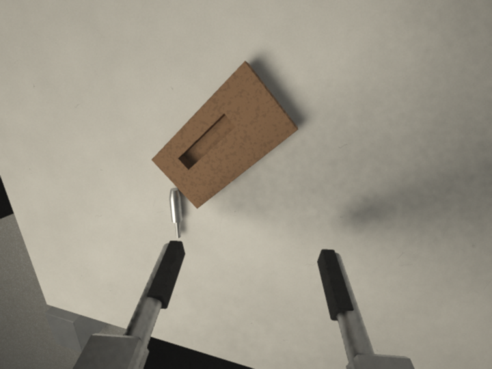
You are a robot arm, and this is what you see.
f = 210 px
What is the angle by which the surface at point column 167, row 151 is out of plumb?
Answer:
90 deg
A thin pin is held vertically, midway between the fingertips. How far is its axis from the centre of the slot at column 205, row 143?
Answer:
3.0 inches
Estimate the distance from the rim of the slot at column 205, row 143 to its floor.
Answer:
0.4 inches
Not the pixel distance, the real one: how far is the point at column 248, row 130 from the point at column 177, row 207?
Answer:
3.4 inches
